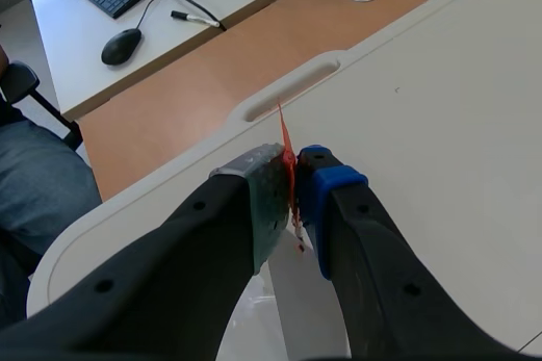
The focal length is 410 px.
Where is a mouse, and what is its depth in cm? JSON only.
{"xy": [120, 49], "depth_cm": 81.7}
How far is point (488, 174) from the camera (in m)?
0.284
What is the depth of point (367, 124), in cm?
33.2
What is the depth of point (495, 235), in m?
0.260
